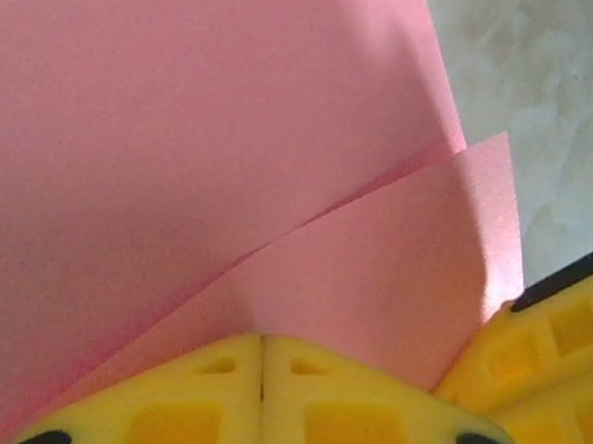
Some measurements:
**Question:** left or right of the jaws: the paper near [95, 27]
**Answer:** left

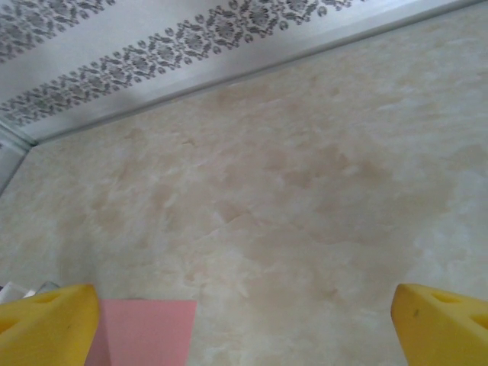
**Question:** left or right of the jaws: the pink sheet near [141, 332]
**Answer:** left

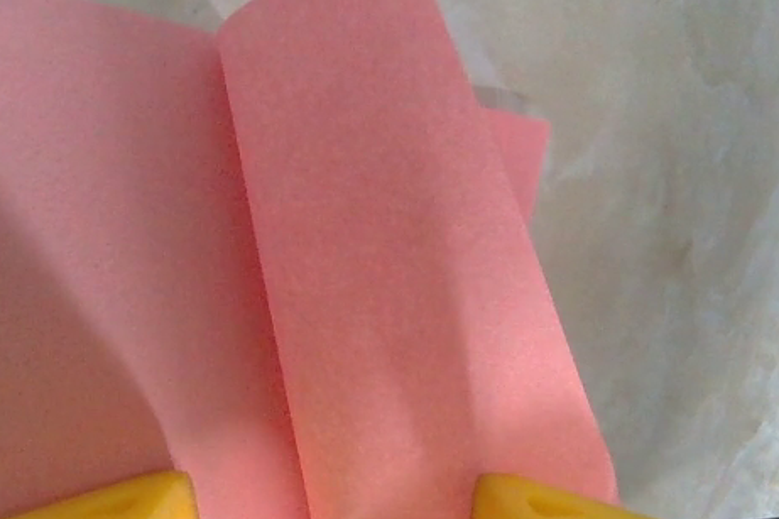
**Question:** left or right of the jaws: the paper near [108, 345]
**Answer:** left

